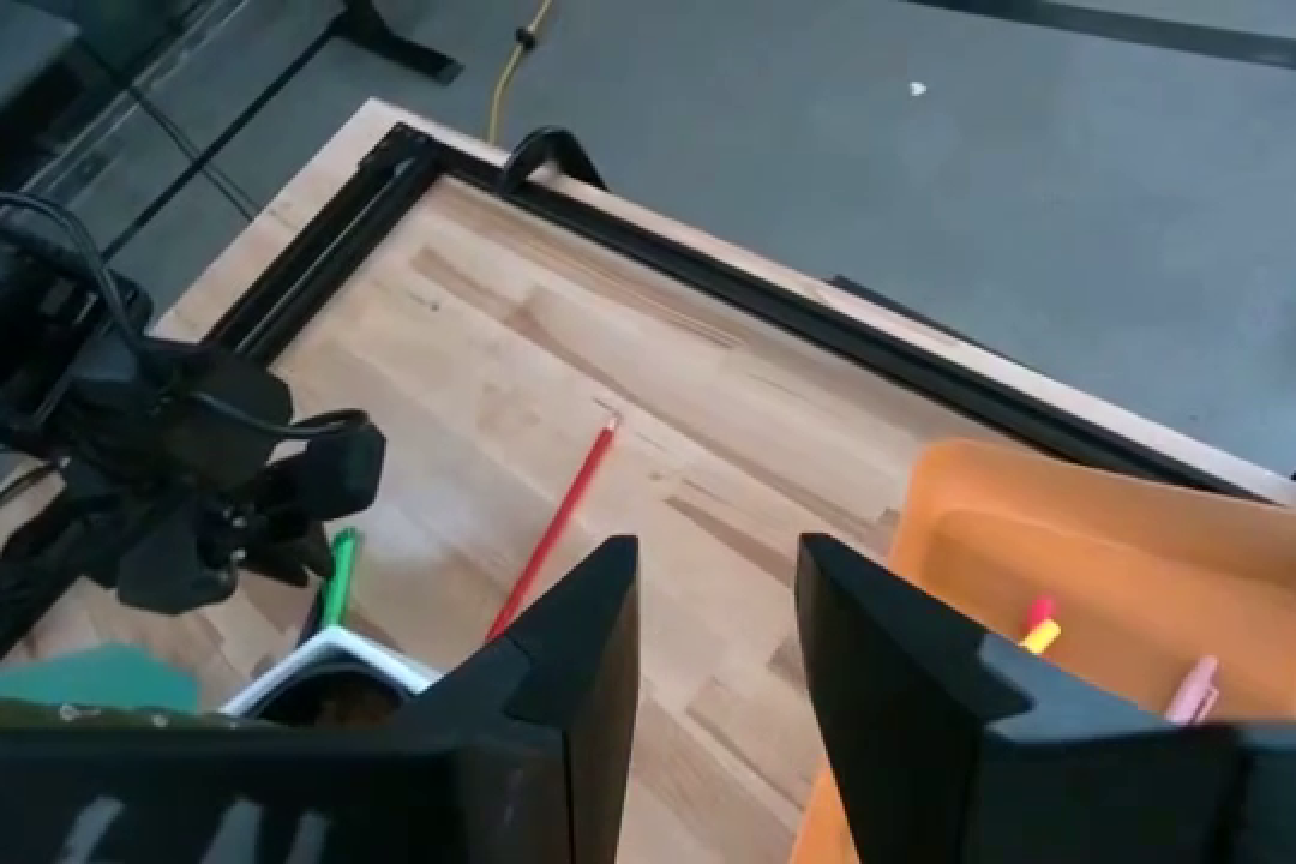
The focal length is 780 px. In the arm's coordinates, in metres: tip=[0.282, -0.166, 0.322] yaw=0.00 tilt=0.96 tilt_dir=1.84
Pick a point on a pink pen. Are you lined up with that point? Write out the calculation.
Pink pen: at (1196, 697)
Going straight down, the gripper lands at: (917, 804)
Error right in the picture ≈ 0.130 m
Error up in the picture ≈ 0.039 m
Picture right, in the arm's axes = (cos(yaw), sin(yaw)) = (cos(0.00), sin(0.00)) = (1.000, 0.000)
Picture up, in the arm's axes = (-sin(yaw), cos(yaw)) = (0.000, 1.000)
Move = error right × picture right + error up × picture up = 0.130 × (1.000, 0.000) + 0.039 × (0.000, 1.000) = (0.130, 0.039) m
Goal = tip + move = (0.282, -0.166) + (0.130, 0.039) = (0.412, -0.127) m
Distance to move = √(0.130² + 0.039²) = 0.136 m
Lined up (within 0.02 m)? 0.136 ≥ 0.02, so no
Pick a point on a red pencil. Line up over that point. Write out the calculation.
Red pencil: at (608, 430)
Going straight down, the gripper lands at: (917, 804)
Error right in the picture ≈ -0.164 m
Error up in the picture ≈ 0.240 m
Picture right, in the arm's axes = (cos(yaw), sin(yaw)) = (cos(0.00), sin(0.00)) = (1.000, 0.000)
Picture up, in the arm's axes = (-sin(yaw), cos(yaw)) = (0.000, 1.000)
Move = error right × picture right + error up × picture up = -0.164 × (1.000, 0.000) + 0.240 × (0.000, 1.000) = (-0.164, 0.240) m
Goal = tip + move = (0.282, -0.166) + (-0.164, 0.240) = (0.118, 0.074) m
Distance to move = √((-0.164)² + 0.240²) = 0.291 m
Already lined up (within 0.02 m)? 0.291 ≥ 0.02, so no
